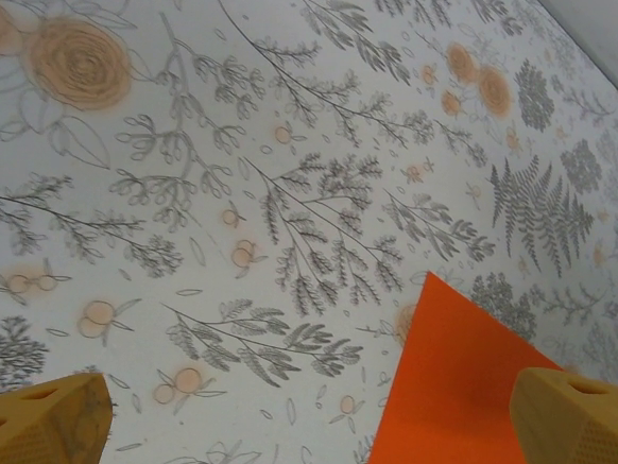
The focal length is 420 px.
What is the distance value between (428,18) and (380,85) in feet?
0.261

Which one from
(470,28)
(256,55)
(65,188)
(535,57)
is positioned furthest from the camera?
(535,57)

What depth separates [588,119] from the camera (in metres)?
0.417

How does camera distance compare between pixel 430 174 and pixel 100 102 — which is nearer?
pixel 100 102

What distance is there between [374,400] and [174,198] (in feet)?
0.509

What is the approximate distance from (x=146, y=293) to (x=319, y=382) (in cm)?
10.0

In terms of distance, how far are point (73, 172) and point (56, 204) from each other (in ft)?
0.048

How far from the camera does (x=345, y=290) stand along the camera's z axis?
0.768 feet

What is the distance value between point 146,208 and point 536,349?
306 millimetres

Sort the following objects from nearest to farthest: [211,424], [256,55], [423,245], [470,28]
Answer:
[211,424] < [256,55] < [423,245] < [470,28]

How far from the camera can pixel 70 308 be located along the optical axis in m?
0.162

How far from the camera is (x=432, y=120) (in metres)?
0.291

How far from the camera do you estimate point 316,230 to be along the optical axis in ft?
0.749

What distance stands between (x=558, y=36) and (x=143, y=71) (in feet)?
1.301

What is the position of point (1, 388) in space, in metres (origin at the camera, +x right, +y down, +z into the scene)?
(-0.111, 0.056, 0.147)

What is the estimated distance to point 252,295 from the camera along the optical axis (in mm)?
204

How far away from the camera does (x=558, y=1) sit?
432 millimetres

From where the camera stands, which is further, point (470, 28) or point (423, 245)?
point (470, 28)

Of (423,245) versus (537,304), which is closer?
(423,245)

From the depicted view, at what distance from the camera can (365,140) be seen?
10.03 inches

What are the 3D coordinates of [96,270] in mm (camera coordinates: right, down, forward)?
(-87, 16, 168)

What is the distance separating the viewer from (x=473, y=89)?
32.0 centimetres

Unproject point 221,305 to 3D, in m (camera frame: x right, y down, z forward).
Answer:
(-0.041, 0.034, 0.195)
